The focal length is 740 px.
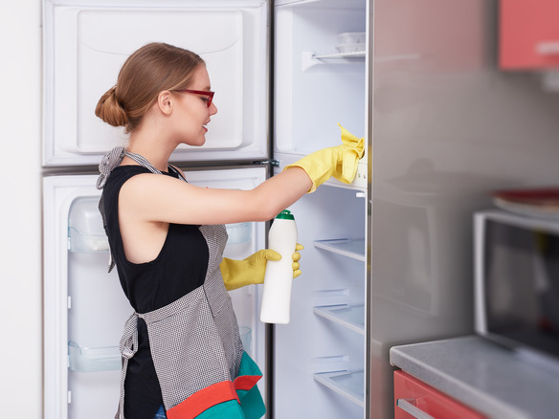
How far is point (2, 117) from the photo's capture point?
217cm

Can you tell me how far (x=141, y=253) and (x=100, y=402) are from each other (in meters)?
0.77

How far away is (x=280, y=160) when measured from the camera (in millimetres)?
2432

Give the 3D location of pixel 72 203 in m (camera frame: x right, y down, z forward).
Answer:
(-0.62, -0.02, 2.22)

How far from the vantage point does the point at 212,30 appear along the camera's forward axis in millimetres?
2306

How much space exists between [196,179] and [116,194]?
60 cm

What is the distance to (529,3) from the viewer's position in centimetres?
158

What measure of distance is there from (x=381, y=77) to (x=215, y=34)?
0.74 meters

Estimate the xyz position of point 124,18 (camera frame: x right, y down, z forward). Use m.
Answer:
(-0.46, -0.57, 2.21)

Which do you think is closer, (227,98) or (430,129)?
(430,129)

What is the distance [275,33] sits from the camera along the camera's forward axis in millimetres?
2410

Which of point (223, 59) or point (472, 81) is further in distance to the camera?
point (223, 59)

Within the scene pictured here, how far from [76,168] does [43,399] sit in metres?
0.72

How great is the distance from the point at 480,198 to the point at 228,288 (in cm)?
76

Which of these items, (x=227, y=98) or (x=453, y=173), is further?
(x=227, y=98)

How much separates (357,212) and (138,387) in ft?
3.29

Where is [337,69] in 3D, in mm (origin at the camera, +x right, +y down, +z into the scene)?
(187, -453, 2414)

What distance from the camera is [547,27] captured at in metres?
1.52

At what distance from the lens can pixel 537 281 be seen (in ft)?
5.04

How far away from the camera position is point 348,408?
8.48 ft

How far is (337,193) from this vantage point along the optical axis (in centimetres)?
249
